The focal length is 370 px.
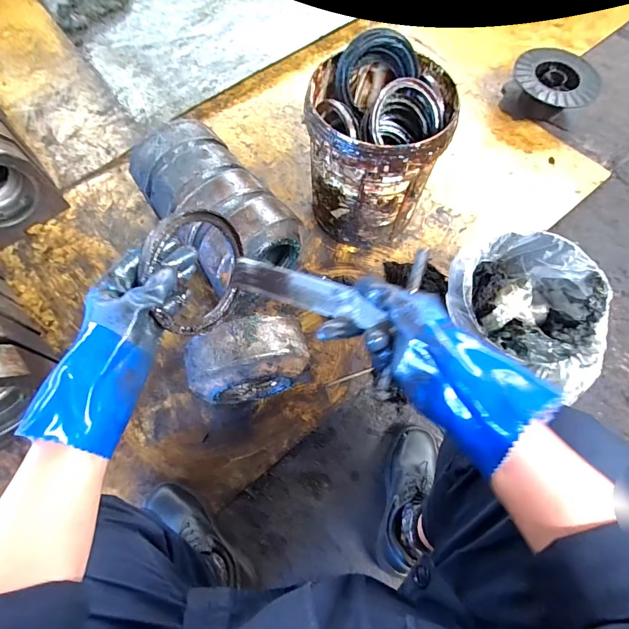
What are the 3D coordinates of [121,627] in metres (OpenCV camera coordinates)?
(-0.174, 0.281, 0.334)

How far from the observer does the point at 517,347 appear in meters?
0.767

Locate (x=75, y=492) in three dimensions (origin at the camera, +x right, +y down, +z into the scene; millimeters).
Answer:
(-207, 154, 322)

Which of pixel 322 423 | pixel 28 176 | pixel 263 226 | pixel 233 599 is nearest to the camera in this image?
pixel 233 599

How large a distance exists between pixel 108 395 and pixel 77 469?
6.6cm

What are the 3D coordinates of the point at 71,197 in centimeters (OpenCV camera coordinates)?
(-69.8, -33.7, 106.8)

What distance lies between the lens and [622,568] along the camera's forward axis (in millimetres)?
242

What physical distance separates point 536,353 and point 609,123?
964mm

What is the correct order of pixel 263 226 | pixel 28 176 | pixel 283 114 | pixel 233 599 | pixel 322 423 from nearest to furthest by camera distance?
pixel 233 599 < pixel 263 226 < pixel 322 423 < pixel 28 176 < pixel 283 114

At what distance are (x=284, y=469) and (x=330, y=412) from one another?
6.09 inches

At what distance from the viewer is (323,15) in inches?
53.37

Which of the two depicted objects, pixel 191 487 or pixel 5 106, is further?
pixel 5 106

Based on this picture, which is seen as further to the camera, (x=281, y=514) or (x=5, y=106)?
(x=5, y=106)

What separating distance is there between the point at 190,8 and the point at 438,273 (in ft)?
4.512

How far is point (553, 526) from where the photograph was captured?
270 mm

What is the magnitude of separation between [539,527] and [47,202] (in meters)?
1.291

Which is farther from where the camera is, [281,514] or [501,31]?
[501,31]

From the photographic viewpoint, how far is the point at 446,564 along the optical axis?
0.393 metres

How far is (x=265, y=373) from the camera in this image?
644mm

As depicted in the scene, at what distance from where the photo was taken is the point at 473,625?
0.356m

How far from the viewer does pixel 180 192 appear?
0.793m

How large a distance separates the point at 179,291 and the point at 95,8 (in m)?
1.502

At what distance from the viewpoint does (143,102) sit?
118.9 centimetres
